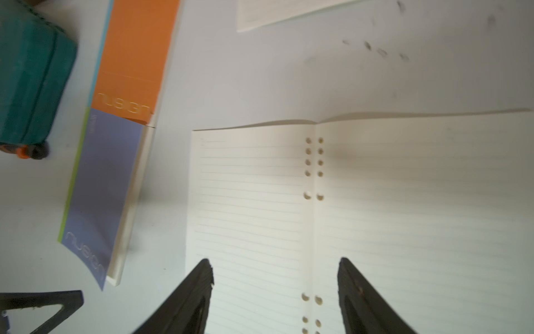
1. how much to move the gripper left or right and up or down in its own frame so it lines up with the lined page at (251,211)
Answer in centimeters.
1.9 centimeters left and 4.3 centimeters down.
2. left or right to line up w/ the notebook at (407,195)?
Right.
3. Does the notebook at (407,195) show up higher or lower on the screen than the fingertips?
Higher.
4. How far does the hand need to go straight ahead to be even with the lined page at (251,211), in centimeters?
About 9.6 centimeters.
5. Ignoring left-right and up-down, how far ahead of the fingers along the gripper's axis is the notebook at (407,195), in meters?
About 0.067 meters.
